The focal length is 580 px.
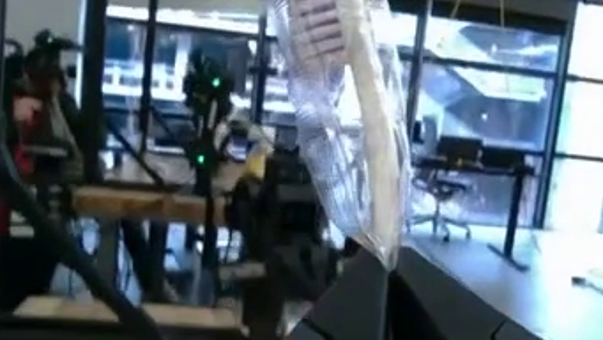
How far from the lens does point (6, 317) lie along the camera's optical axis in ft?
2.58

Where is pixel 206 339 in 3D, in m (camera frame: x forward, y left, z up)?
(0.775, 0.126, -0.225)

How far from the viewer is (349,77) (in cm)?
10.8

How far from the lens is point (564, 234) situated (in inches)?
190.55

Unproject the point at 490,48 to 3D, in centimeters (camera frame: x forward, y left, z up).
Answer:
(470.7, -157.7, 100.8)

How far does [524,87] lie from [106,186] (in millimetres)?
3893

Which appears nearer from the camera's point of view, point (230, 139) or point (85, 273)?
point (85, 273)

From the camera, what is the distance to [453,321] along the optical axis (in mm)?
74

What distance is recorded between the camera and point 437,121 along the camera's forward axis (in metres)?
4.80

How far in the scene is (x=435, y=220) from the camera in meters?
4.67

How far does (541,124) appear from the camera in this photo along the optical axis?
476.7 centimetres

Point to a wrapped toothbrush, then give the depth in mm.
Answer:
(343, 52), 108 mm

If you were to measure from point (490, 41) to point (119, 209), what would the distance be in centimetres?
383.2

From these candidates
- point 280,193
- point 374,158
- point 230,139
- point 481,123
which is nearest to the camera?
point 374,158

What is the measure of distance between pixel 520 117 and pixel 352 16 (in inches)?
198.16

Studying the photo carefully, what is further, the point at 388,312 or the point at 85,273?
the point at 85,273

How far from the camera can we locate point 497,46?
15.429 ft

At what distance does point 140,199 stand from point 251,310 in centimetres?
104.2
